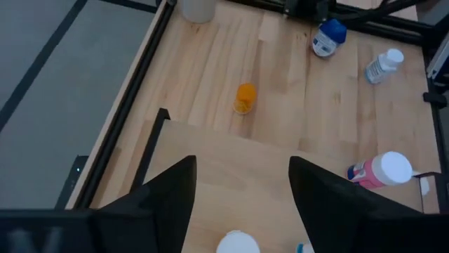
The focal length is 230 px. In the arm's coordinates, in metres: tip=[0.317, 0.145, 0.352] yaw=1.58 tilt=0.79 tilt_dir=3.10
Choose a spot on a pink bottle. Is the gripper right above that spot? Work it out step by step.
Pink bottle: pixel (384, 171)
Where the gripper would land: (226, 211)
Gap right in the image: about 0.185 m
Gap up in the image: about 0.040 m
Image right, in the arm's axes = (cos(yaw), sin(yaw)) = (cos(1.58), sin(1.58)) = (-0.009, 1.000)
Image up, in the arm's axes = (-sin(yaw), cos(yaw)) = (-1.000, -0.009)
Move = gap right * image right + gap up * image up = 0.185 * (-0.009, 1.000) + 0.040 * (-1.000, -0.009) = (-0.042, 0.185) m
Goal = tip + move = (0.317, 0.145) + (-0.042, 0.185) = (0.275, 0.330) m
Length of the move = sqrt((-0.042)^2 + 0.185^2) = 0.190 m
Lined up (within 0.02 m)? 0.190 >= 0.02, so no
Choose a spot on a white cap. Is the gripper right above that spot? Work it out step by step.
White cap: pixel (237, 242)
Where the gripper would land: (226, 211)
Gap right in the image: about 0.008 m
Gap up in the image: about -0.036 m
Image right, in the arm's axes = (cos(yaw), sin(yaw)) = (cos(1.58), sin(1.58)) = (-0.009, 1.000)
Image up, in the arm's axes = (-sin(yaw), cos(yaw)) = (-1.000, -0.009)
Move = gap right * image right + gap up * image up = 0.008 * (-0.009, 1.000) + (-0.036) * (-1.000, -0.009) = (0.036, 0.008) m
Goal = tip + move = (0.317, 0.145) + (0.036, 0.008) = (0.353, 0.153) m
Length of the move = sqrt(0.036^2 + 0.008^2) = 0.037 m
Lined up (within 0.02 m)? 0.037 >= 0.02, so no
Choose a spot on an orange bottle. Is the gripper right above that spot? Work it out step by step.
Orange bottle: pixel (247, 93)
Where the gripper would land: (226, 211)
Gap right in the image: about 0.046 m
Gap up in the image: about 0.238 m
Image right, in the arm's axes = (cos(yaw), sin(yaw)) = (cos(1.58), sin(1.58)) = (-0.009, 1.000)
Image up, in the arm's axes = (-sin(yaw), cos(yaw)) = (-1.000, -0.009)
Move = gap right * image right + gap up * image up = 0.046 * (-0.009, 1.000) + 0.238 * (-1.000, -0.009) = (-0.238, 0.044) m
Goal = tip + move = (0.317, 0.145) + (-0.238, 0.044) = (0.079, 0.189) m
Length of the move = sqrt((-0.238)^2 + 0.044^2) = 0.242 m
Lined up (within 0.02 m)? 0.242 >= 0.02, so no
